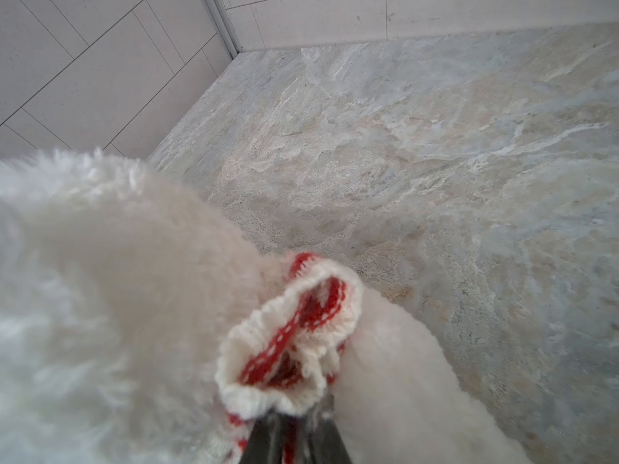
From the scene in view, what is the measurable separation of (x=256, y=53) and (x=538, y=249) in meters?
0.649

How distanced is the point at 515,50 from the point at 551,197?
22.1 cm

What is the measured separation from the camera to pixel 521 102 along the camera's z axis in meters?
0.324

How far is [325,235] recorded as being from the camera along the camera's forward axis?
0.305 metres

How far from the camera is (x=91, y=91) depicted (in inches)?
19.57

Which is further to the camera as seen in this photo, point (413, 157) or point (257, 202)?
point (257, 202)

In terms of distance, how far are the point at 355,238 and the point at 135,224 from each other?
24.4cm

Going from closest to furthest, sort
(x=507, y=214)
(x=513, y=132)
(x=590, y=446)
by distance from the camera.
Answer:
1. (x=590, y=446)
2. (x=507, y=214)
3. (x=513, y=132)

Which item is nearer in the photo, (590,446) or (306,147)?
(590,446)

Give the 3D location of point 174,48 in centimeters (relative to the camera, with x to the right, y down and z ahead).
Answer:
(-30.8, -38.7, 59.4)

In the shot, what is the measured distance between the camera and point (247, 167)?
1.368 feet

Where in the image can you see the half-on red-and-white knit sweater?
(284, 333)

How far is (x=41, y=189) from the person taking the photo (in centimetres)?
5.9

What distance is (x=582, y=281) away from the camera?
0.215 meters

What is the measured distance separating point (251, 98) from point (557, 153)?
0.469m

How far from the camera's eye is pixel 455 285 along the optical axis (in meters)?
0.238

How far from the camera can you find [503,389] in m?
0.192

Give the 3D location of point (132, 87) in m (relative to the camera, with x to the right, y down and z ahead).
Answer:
(-0.382, -0.289, 0.550)
